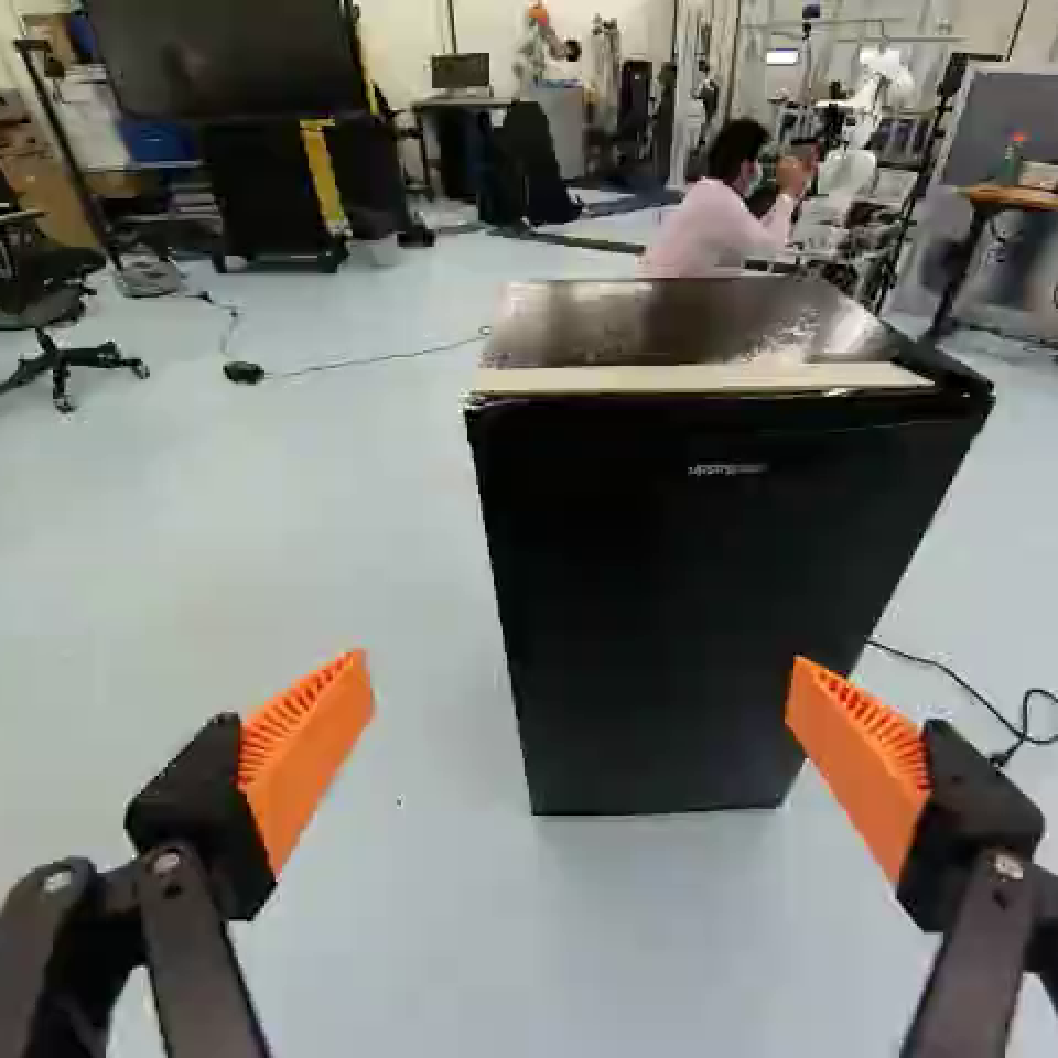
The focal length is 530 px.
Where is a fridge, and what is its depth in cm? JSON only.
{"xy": [697, 571], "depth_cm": 57.0}
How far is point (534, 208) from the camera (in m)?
5.208
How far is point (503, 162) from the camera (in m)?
5.008
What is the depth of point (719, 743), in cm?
80.8
